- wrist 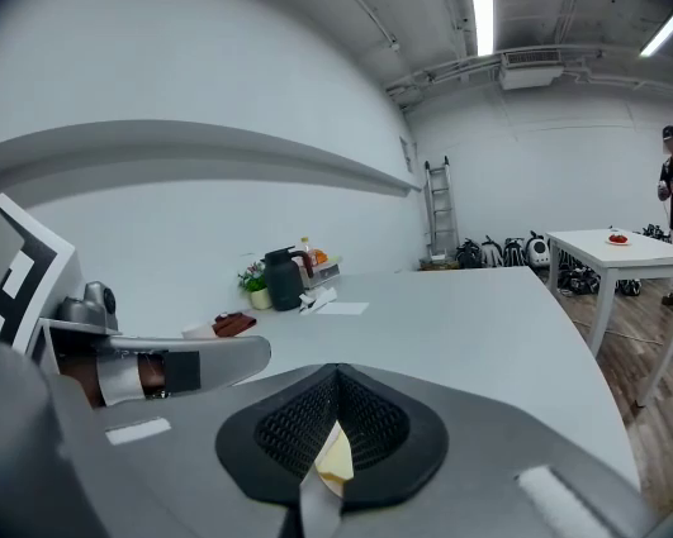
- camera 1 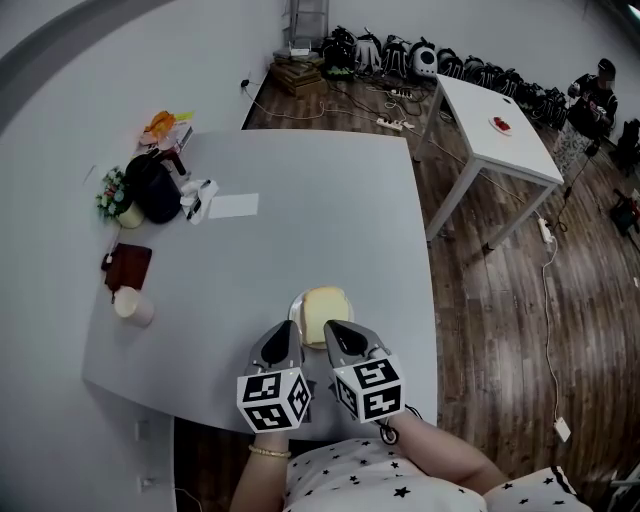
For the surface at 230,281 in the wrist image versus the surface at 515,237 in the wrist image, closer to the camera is the surface at 230,281 in the wrist image.
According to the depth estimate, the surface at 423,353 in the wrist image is 309 millimetres from the camera.
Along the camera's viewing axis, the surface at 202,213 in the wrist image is 637 millimetres out.
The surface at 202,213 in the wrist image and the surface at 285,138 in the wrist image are 508 millimetres apart.
